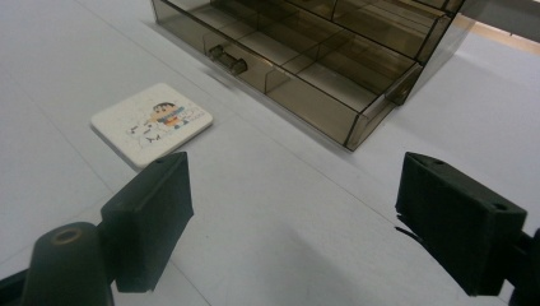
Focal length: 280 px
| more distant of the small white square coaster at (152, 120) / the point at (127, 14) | point at (127, 14) |
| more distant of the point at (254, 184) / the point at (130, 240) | point at (254, 184) |
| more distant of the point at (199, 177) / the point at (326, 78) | point at (326, 78) |
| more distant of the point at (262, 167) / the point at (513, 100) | point at (513, 100) |
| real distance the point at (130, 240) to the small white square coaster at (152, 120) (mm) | 128 |
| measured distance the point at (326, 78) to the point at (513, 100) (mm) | 161 |
